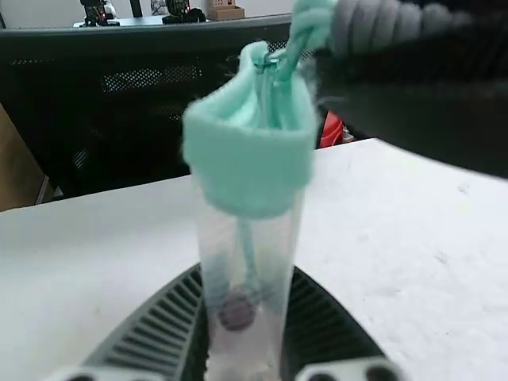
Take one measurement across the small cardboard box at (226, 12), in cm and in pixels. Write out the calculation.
True size ≈ 17.5 cm
Edge pixels: (210, 14), (243, 12)
Size in the image = sqrt((243 - 210)^2 + (14 - 12)^2) = 33 px
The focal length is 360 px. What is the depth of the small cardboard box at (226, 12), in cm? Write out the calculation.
Depth = focal length * true size / size in the image = 360 * 17.5 / 33 = 190.9 cm
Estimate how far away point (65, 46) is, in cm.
36.6
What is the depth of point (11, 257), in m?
0.36
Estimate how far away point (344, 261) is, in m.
0.34
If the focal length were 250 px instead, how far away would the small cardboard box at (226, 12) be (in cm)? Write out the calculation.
Depth = focal length * true size / size in the image = 250 * 17.5 / 33 = 132.6 cm
